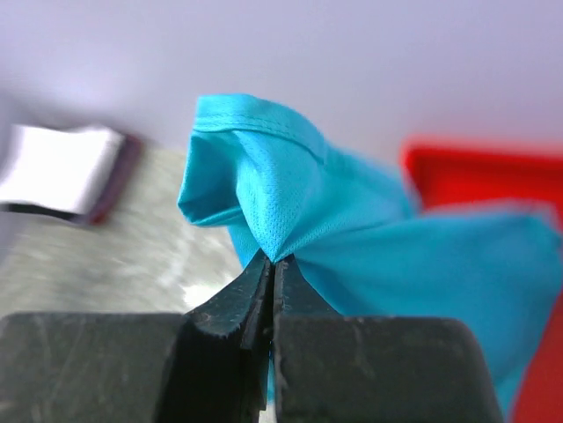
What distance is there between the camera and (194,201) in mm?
170

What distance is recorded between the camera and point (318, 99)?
1.659ft

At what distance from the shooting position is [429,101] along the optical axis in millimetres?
448

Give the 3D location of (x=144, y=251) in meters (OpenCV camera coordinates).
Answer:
(-0.294, 0.085, 0.705)

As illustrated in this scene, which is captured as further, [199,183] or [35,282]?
[35,282]

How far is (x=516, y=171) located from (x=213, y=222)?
1.660 ft

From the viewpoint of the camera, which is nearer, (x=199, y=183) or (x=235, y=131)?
(x=235, y=131)

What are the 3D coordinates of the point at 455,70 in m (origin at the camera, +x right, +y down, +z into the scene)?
(0.190, -0.159, 0.392)

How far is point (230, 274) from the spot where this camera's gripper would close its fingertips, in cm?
49.9

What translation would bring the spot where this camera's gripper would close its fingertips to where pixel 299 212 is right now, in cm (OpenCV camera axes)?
(0.9, -1.7, -1.8)

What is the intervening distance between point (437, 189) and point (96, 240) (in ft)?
2.306

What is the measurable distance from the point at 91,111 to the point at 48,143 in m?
0.145

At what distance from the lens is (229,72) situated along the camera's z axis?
50.8 centimetres

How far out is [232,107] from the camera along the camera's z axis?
135 mm

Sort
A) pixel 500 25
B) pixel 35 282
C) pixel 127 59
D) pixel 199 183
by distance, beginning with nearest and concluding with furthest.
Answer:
pixel 199 183
pixel 500 25
pixel 127 59
pixel 35 282

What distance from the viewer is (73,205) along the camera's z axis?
674 millimetres

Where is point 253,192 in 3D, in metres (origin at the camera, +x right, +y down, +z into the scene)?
(-0.014, -0.007, 0.137)

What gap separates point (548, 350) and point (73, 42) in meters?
0.820

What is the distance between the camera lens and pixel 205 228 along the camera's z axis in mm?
686

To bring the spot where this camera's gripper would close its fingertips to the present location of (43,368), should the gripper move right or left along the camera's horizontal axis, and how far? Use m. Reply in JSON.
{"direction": "left", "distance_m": 0.017}

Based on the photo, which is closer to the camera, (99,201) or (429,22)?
(429,22)

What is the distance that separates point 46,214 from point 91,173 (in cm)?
15.9

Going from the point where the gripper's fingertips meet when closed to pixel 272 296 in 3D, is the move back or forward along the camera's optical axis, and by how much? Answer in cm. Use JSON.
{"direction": "back", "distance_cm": 5.3}

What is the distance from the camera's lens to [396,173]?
63.1 centimetres

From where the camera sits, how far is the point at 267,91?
522mm

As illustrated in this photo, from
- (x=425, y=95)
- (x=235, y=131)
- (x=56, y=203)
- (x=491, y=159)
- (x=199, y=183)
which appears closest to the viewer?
(x=235, y=131)

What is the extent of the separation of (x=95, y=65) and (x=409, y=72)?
0.511 metres
